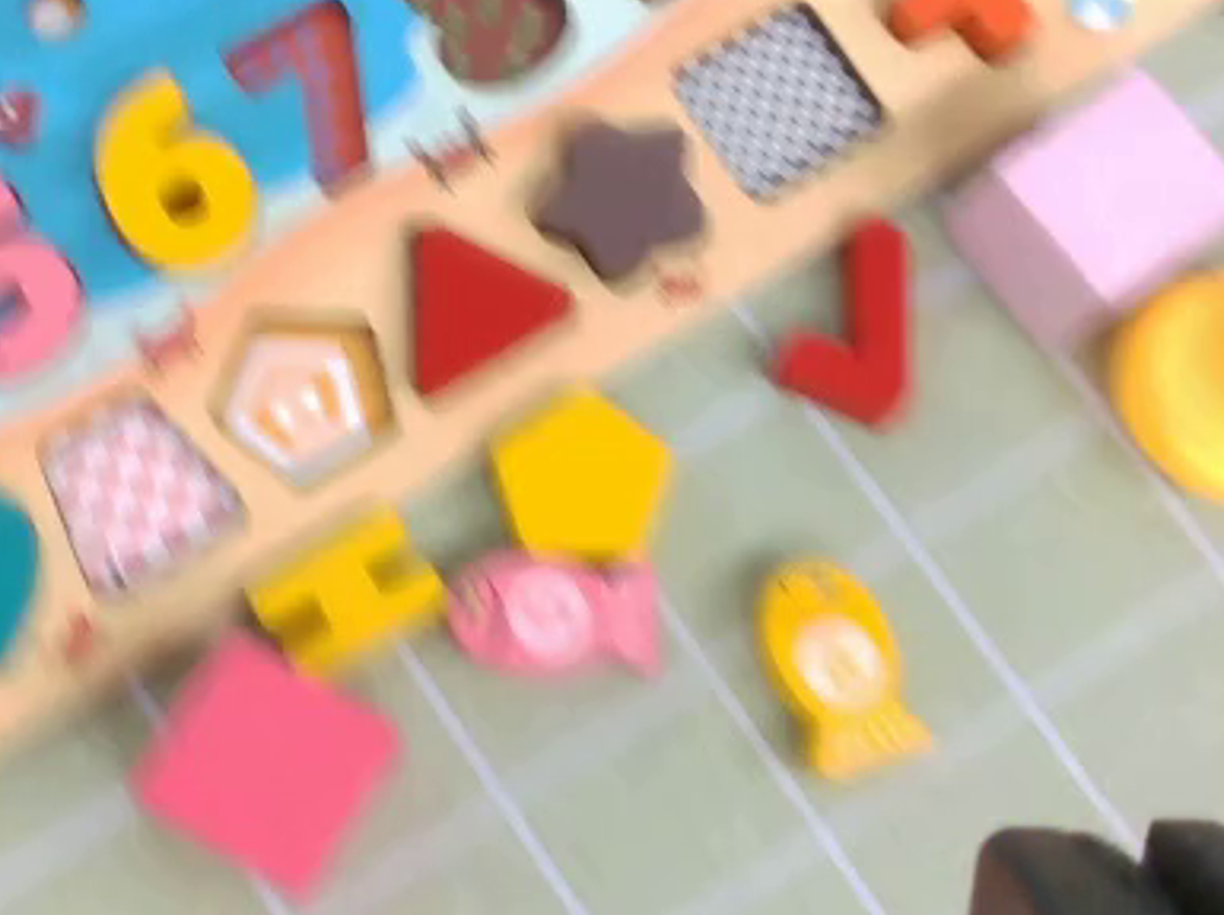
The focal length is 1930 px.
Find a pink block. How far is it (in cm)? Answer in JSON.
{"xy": [1095, 208], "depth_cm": 37.8}
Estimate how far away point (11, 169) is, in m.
0.411
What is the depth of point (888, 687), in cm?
38.1
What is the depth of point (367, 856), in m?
0.380
